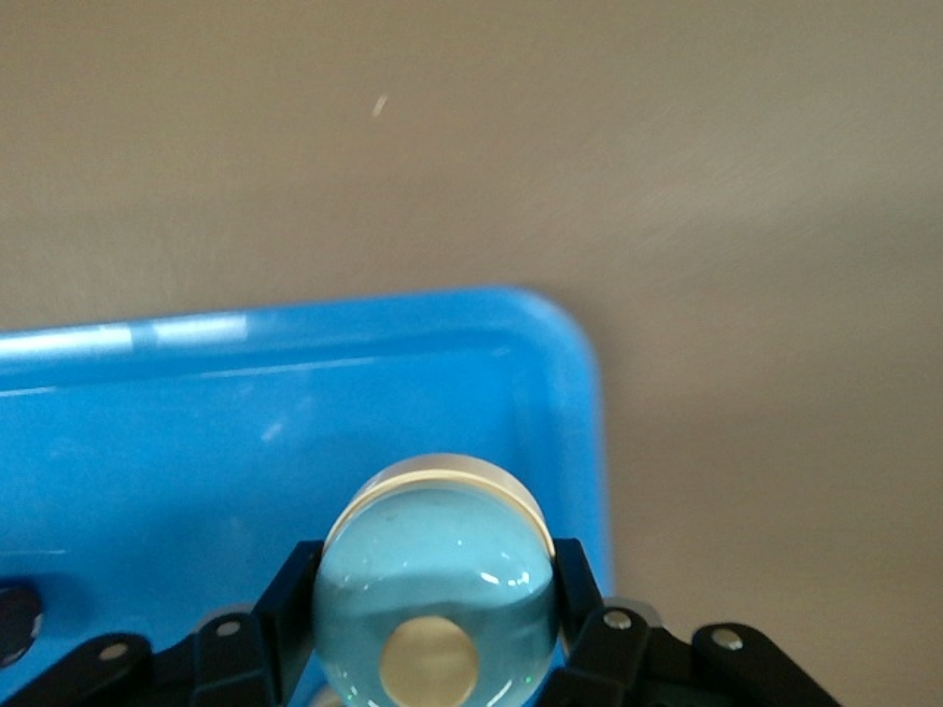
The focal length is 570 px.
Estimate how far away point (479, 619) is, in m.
0.122
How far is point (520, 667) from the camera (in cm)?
12.5
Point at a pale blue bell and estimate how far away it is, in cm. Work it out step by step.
Position in the image: (444, 560)
Edge pixels: (316, 580), (554, 580)
Span in pixels = 554 - 316 = 238 px
Physical span ≈ 5.5 cm
Distance from the camera = focal length · physical span / span in pixels = 570 · 5.5 / 238 = 13.2 cm
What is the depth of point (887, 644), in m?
0.242
